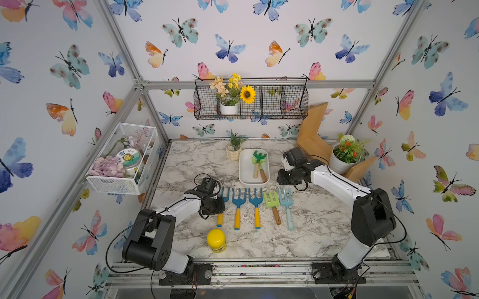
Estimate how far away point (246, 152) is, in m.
1.078
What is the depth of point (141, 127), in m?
0.768
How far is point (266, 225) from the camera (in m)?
0.886
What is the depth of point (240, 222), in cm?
89.2
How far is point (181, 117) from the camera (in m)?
1.136
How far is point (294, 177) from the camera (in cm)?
75.6
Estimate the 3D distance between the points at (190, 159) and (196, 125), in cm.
22.4
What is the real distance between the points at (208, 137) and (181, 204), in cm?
74.6
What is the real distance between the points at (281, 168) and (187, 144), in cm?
62.0
